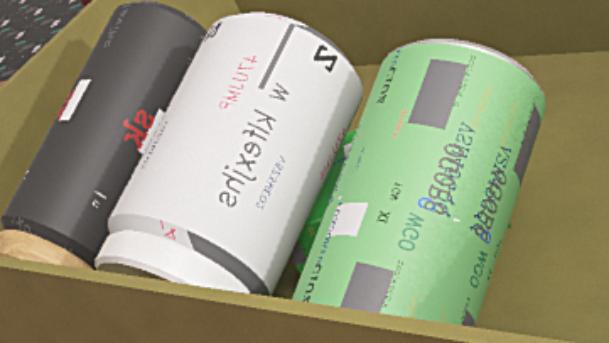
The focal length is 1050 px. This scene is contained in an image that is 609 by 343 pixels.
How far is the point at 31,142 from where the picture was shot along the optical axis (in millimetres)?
555

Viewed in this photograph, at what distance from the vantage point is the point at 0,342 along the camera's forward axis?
0.445 metres

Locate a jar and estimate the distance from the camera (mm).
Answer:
(237, 157), 420 mm

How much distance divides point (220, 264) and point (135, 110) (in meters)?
0.110

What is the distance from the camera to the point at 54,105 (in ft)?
1.861

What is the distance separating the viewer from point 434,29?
24.02 inches

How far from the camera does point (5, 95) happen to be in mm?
542

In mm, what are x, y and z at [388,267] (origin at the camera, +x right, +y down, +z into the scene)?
(29, 34, 376)

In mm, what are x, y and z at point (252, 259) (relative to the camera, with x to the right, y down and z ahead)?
(-20, 34, 415)

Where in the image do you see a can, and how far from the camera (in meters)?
(427, 185), 0.389 meters

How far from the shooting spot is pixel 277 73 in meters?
0.437

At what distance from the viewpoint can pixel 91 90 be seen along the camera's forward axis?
49.0 centimetres

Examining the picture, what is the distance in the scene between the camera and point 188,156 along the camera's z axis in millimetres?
421
